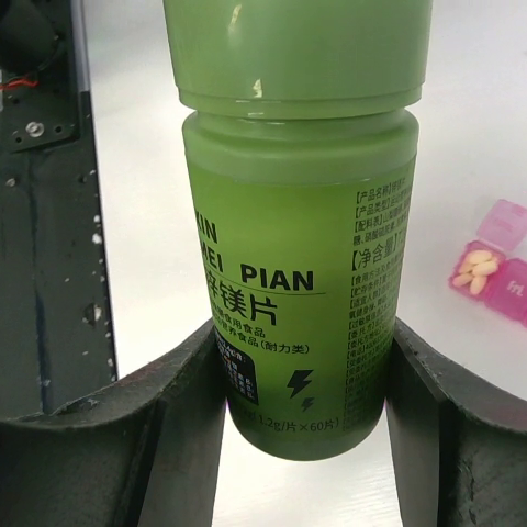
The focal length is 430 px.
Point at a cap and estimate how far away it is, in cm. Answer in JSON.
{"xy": [270, 59], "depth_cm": 6.2}
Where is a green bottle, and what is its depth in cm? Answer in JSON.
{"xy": [302, 134], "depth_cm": 6.9}
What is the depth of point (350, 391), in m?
0.105
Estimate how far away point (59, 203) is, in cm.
38.1
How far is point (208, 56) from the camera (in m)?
0.065
